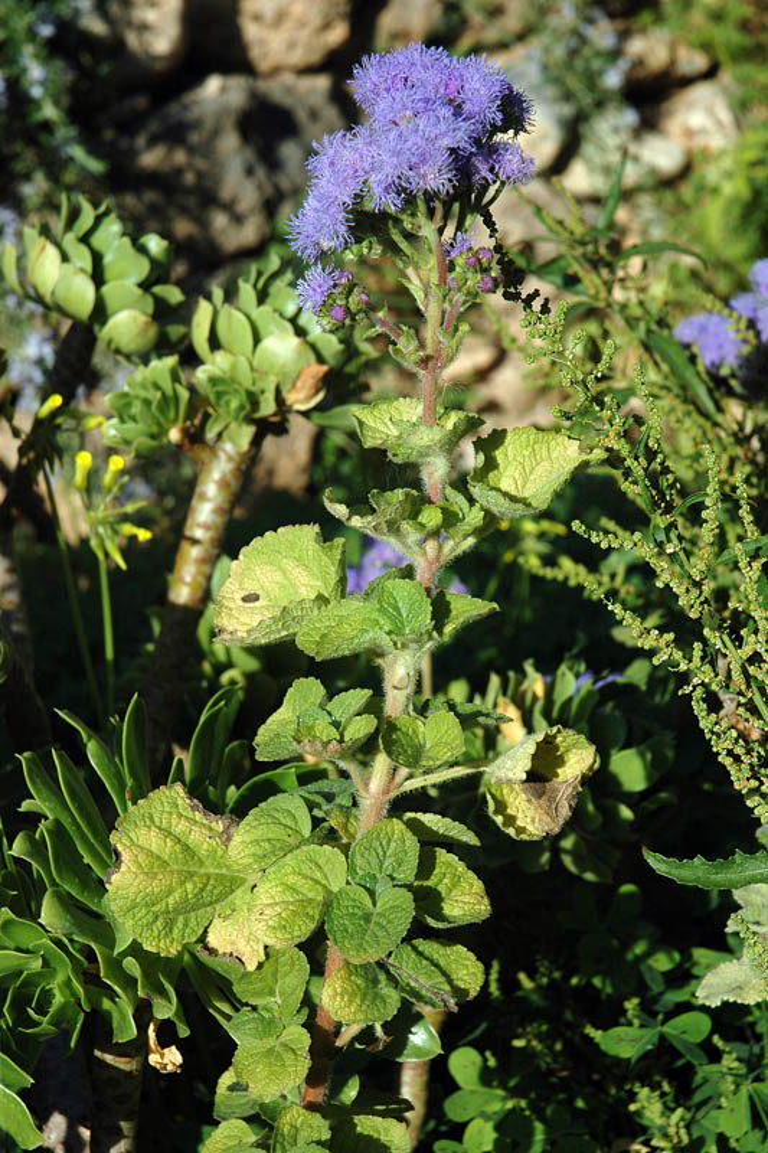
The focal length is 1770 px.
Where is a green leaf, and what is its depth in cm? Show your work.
Location: (170, 869)
Edges: (163, 954), (177, 784)
Size in pixels = sqrt((177 - 163)^2 + (954 - 784)^2) = 171 px
Actual size ≈ 8.4 cm
Distance from the camera = focal length * actual size / size in pixels = 1770 * 8.4 / 171 = 86.9 cm
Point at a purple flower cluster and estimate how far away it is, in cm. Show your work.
Location: (411, 143)
Edges: (290, 226), (506, 79)
Size in pixels = sqrt((506 - 290)^2 + (226 - 79)^2) = 261 px
Actual size ≈ 12.6 cm
Distance from the camera = focal length * actual size / size in pixels = 1770 * 12.6 / 261 = 85.4 cm
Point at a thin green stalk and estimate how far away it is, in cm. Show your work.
Location: (75, 604)
Edges: (43, 469), (101, 725)
Size in pixels = sqrt((101 - 43)^2 + (725 - 469)^2) = 262 px
Actual size ≈ 17.6 cm
Distance from the camera = focal length * actual size / size in pixels = 1770 * 17.6 / 262 = 118.9 cm
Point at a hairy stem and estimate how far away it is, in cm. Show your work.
Location: (371, 817)
Edges: (310, 1107), (405, 653)
Size in pixels = sqrt((405 - 310)^2 + (1107 - 653)^2) = 464 px
Actual size ≈ 23.0 cm
Distance from the camera = focal length * actual size / size in pixels = 1770 * 23.0 / 464 = 87.7 cm
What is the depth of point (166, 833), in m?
0.89
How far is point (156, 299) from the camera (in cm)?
116.6
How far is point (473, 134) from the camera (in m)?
0.84
